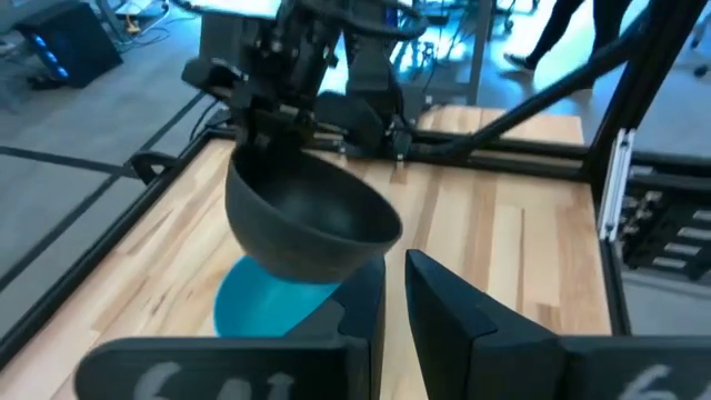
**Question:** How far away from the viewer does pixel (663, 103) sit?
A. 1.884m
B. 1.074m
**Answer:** A

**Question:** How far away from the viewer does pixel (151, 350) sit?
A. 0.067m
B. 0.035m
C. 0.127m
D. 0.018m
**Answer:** B

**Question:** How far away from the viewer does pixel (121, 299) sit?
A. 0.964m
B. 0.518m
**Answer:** B

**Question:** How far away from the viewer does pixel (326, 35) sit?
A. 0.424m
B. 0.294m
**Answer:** B

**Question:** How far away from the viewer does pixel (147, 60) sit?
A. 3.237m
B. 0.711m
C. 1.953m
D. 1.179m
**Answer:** A

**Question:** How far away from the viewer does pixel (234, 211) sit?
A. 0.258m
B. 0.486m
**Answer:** A

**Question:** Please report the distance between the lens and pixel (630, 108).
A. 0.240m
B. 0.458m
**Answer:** B

